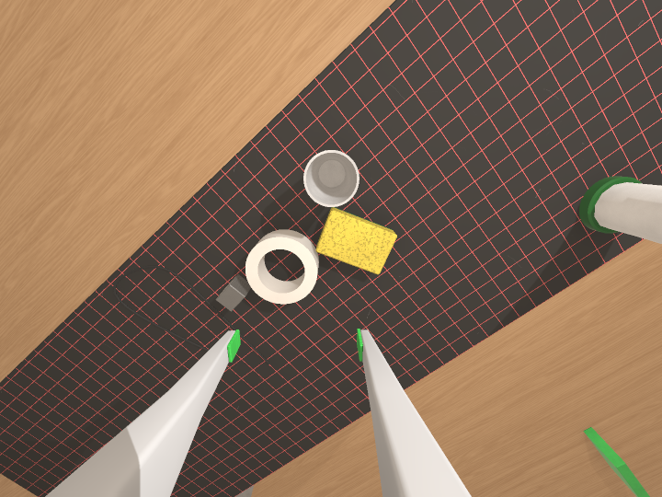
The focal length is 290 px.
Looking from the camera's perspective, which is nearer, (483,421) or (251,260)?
(251,260)

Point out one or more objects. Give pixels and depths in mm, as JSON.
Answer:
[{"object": "sponge", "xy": [356, 240], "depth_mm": 463}, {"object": "cup", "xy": [331, 178], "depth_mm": 466}, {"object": "block", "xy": [233, 293], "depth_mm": 483}]

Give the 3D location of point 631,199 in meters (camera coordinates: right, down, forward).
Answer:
(0.418, -0.069, 0.407)

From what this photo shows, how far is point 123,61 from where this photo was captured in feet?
3.601

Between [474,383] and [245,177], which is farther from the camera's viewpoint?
[474,383]

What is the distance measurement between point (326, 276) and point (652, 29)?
58.7cm

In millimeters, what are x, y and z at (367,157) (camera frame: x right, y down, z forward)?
(57, -143, 460)

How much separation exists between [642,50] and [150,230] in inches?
60.55

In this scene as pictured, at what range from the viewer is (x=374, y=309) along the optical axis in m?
0.542

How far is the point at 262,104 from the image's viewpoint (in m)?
1.139

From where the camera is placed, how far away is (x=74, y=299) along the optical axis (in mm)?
1405

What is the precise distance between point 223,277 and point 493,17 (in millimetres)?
570

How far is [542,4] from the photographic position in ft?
1.304

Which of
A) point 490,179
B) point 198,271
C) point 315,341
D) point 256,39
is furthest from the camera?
point 256,39

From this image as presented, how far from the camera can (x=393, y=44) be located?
0.413 metres

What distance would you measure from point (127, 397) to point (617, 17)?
1.051 meters

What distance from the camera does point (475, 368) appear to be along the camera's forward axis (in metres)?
1.507

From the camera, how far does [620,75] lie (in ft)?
1.386
